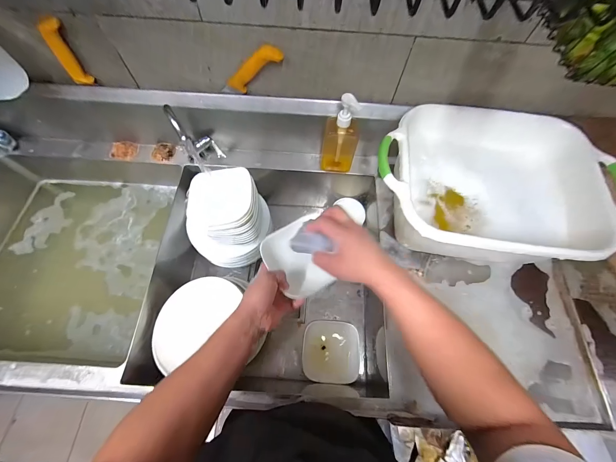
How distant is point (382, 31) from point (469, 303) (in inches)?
23.32

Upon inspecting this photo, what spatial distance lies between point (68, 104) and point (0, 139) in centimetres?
21.9

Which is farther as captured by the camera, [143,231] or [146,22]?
[143,231]

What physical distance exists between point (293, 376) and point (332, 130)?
64.8 centimetres

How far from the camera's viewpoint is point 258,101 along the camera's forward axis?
0.604 m

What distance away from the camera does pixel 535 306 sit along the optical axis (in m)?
0.596

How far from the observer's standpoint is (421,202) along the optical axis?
23.38 inches

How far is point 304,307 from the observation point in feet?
2.590

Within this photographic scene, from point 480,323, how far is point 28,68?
1165 mm

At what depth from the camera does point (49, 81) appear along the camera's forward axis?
0.628 m

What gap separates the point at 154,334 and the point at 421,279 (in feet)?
2.090

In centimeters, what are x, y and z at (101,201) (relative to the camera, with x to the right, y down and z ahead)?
(-65.6, -9.3, 82.7)

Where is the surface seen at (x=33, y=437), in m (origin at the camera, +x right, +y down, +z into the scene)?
(-1.342, 1.009, 1.272)

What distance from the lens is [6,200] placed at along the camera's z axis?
788 mm

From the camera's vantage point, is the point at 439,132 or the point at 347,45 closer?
the point at 347,45

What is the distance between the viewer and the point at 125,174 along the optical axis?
88.9 centimetres

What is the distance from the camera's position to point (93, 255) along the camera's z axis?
77.1 cm

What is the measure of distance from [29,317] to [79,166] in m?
0.560

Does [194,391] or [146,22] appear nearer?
[194,391]

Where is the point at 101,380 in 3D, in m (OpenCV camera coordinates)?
(-0.417, 0.302, 0.525)

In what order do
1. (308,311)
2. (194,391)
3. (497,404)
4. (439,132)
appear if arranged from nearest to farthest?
1. (497,404)
2. (194,391)
3. (439,132)
4. (308,311)

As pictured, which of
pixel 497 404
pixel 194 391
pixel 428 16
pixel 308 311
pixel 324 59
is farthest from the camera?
pixel 308 311

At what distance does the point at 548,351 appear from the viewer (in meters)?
0.568
